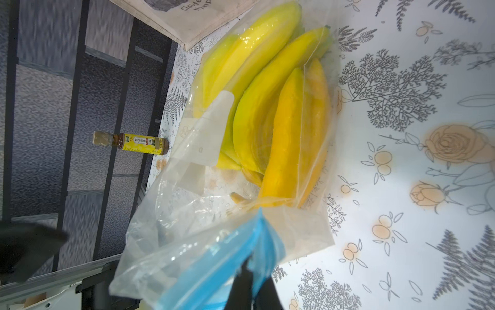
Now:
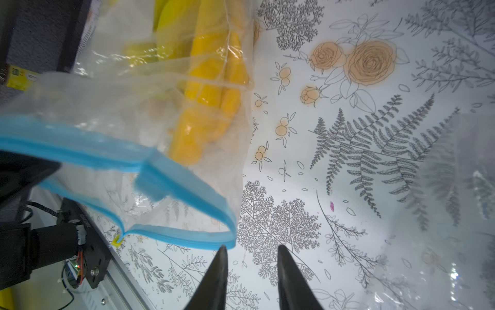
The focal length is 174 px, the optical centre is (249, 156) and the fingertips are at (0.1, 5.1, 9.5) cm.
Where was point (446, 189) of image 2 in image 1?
out of view
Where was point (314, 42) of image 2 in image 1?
[430, 122]
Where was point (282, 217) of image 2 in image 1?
out of view
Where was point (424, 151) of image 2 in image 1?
out of view
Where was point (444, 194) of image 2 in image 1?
out of view
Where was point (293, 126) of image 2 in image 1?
[400, 231]
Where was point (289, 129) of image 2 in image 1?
[393, 233]
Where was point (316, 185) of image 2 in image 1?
out of view
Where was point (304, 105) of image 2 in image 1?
[417, 206]
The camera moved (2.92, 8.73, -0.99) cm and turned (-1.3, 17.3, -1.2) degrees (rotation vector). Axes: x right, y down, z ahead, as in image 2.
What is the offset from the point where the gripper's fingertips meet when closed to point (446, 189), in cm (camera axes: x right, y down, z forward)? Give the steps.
In image 1: out of view, so can't triangulate
Estimated depth ≈ 13.5 cm
Right of the camera ≈ 15.4 cm
Down from the camera ≈ 2.4 cm
From the fingertips = (right, down, depth) - fingertips = (15.4, 2.4, 13.5) - (0.1, 5.1, 9.5) = (15.3, -2.7, 4.0) cm
Between the fingers? no
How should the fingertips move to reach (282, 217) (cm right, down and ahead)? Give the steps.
In image 1: out of view, so can't triangulate
Estimated depth ≈ 18.6 cm
Right of the camera ≈ 3.5 cm
Down from the camera ≈ 6.1 cm
From the fingertips = (right, down, depth) - fingertips = (3.5, 6.1, 18.6) - (0.1, 5.1, 9.5) = (3.4, 1.0, 9.1) cm
Between the fingers? no
